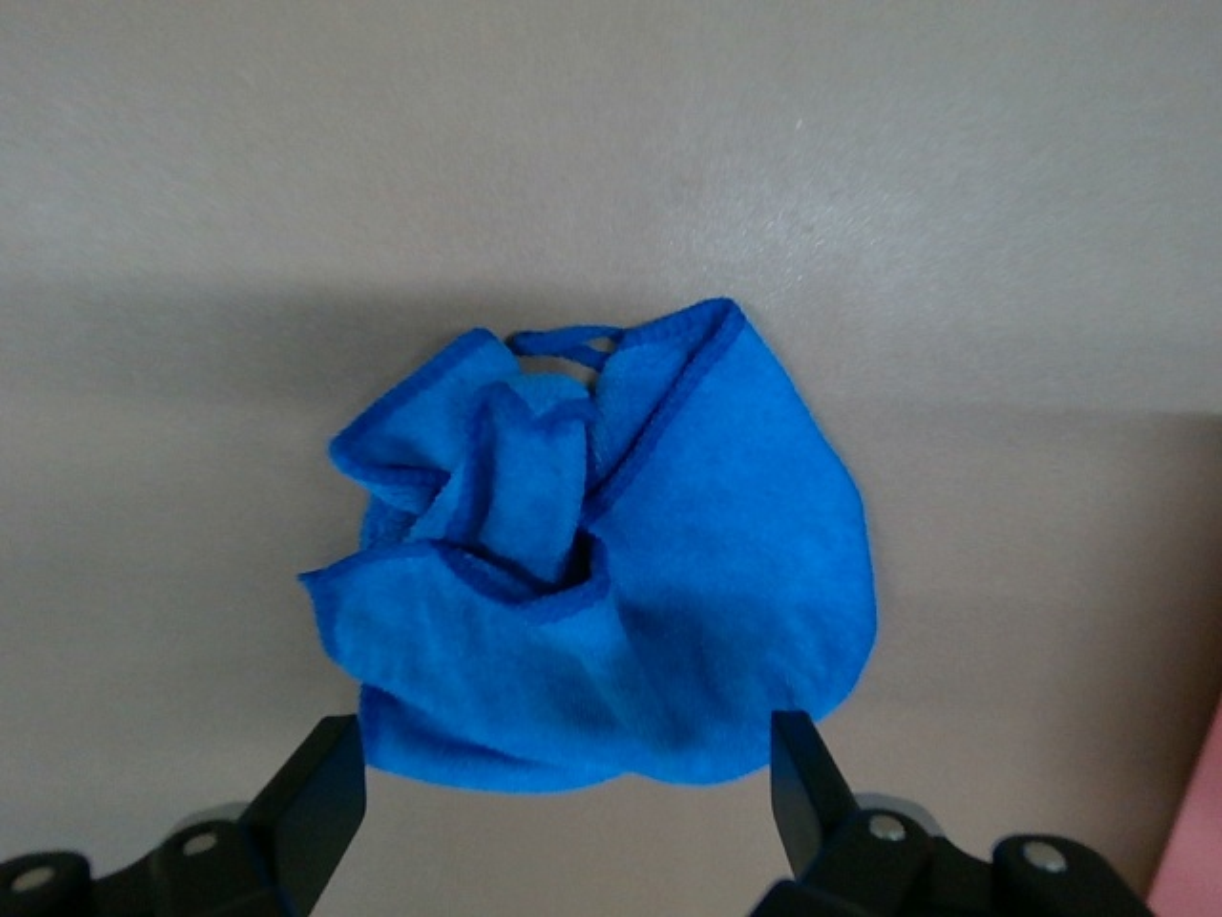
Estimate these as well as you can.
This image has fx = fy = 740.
Input: I'd like to know the width of the wad at pixel (602, 574). I need it in m.
Output: roughly 0.157 metres
Input: Distance of the wad at pixel (602, 574) from the lens, in m?
Output: roughly 0.171 metres
